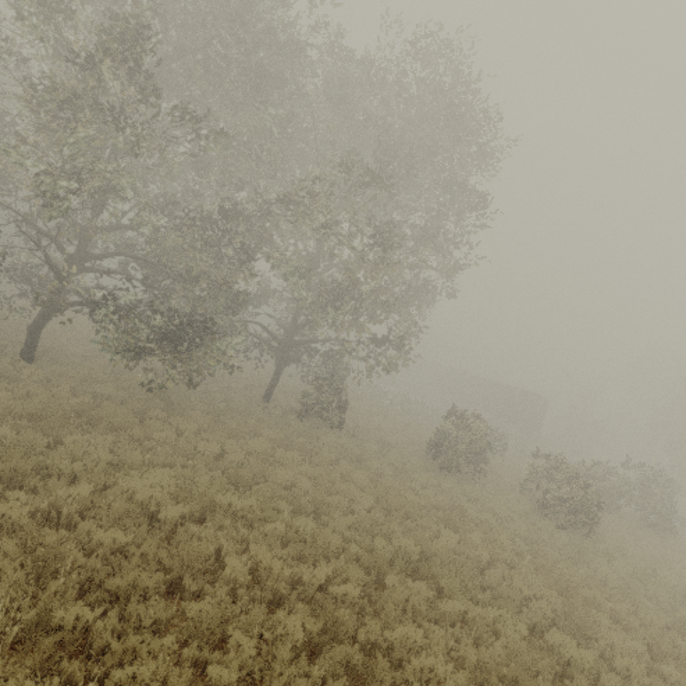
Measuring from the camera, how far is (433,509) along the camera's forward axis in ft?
45.7

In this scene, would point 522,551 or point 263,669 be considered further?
point 522,551

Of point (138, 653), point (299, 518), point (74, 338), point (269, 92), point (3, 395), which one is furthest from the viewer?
point (74, 338)

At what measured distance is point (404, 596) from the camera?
8.16 meters

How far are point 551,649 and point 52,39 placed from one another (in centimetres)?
1717

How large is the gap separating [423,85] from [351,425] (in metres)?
16.2

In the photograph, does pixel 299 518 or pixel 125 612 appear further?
pixel 299 518

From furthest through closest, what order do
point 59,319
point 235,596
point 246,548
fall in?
point 59,319, point 246,548, point 235,596

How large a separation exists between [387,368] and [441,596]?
11.3 m

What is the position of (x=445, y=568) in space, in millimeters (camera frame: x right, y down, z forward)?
(2388, 5133, 10198)

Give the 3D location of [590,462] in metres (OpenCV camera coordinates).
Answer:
(13.71, 6.59, 23.80)

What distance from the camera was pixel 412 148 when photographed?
1746 cm

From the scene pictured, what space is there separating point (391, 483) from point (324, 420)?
6.30m

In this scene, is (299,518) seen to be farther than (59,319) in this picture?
No

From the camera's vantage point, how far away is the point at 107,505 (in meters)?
8.75

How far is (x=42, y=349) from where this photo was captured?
17.5 meters

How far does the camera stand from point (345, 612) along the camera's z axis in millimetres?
7051

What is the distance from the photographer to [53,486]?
845 cm

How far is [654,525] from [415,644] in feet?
69.6

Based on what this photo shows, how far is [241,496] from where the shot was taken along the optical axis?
35.3 feet

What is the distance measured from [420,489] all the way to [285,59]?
16.1m
